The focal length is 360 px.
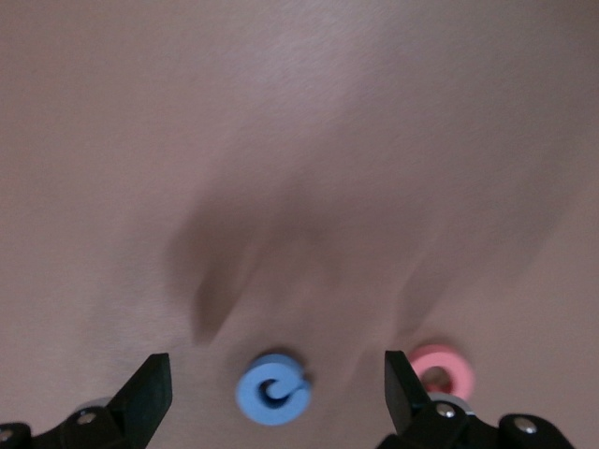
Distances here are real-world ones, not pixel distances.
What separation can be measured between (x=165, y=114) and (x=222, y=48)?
36 millimetres

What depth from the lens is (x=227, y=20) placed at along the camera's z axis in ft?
0.475

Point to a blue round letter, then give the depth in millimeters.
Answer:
(273, 389), 165 millimeters

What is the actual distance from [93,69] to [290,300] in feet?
0.421

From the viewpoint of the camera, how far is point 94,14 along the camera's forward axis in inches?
5.65

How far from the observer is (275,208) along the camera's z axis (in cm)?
15.8

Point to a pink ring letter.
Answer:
(441, 371)

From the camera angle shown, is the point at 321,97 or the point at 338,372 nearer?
the point at 321,97

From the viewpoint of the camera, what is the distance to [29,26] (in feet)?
0.471

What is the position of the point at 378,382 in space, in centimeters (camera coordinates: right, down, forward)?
(3.7, 7.5, 17.4)

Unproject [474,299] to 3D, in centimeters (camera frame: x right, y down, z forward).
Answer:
(8.1, 3.4, 16.7)

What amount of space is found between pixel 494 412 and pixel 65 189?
22.7cm

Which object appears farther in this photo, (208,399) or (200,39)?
(208,399)

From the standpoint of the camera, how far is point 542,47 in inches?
5.86

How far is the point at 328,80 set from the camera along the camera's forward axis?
0.491 ft

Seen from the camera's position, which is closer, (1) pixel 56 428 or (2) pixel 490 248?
(1) pixel 56 428

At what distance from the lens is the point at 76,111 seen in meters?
0.149

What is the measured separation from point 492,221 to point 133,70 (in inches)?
6.57

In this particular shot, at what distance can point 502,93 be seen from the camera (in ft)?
0.498
